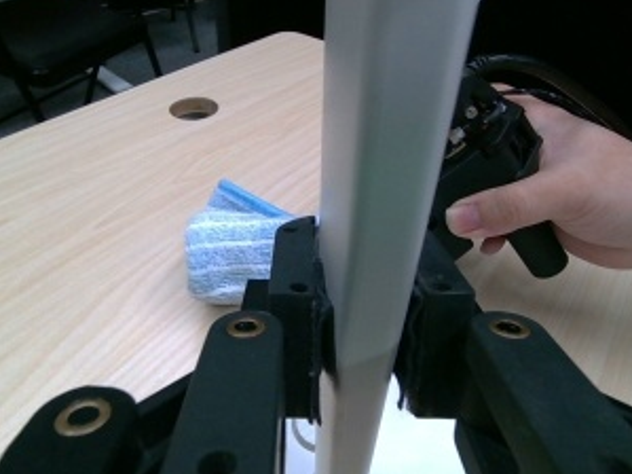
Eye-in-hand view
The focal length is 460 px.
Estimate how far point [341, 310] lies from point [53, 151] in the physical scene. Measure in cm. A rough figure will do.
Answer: 41
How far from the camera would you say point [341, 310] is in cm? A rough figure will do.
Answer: 7
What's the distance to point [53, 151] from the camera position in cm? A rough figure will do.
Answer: 40
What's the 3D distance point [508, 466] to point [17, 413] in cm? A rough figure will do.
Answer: 25
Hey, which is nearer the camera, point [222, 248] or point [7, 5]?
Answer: point [222, 248]
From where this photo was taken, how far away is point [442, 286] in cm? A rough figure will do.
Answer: 8
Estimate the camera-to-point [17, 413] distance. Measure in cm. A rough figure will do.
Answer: 23
